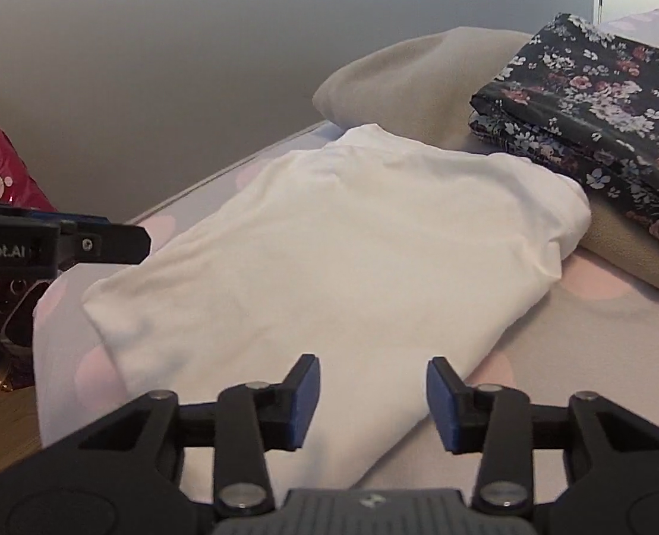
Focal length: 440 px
<question>Please report the distance between the lens and the spot at pixel <499, 330>. Measure in cm.</question>
<answer>That's 23.7 centimeters.</answer>
<question>At which pixel can you see the floral garment, and how far away, in cm? If something is missing from the image, reply NOT_FOUND.</question>
<answer><621, 122>, 28.4 centimeters</answer>
<question>Does this frame include the bed? True or false?</question>
<answer>true</answer>
<question>Which is farther away in this picture, the spot at pixel <36, 363> or the spot at pixel <501, 318>?</question>
<answer>I'd go with the spot at pixel <36, 363>.</answer>
